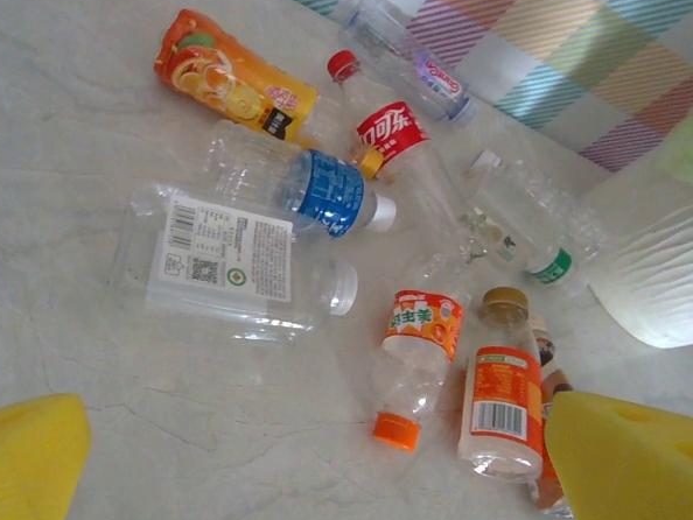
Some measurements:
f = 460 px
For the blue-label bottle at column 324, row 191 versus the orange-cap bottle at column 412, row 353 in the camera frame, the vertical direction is up.
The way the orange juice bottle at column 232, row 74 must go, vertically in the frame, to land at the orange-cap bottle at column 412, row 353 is down.
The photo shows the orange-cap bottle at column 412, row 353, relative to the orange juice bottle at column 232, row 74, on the right.
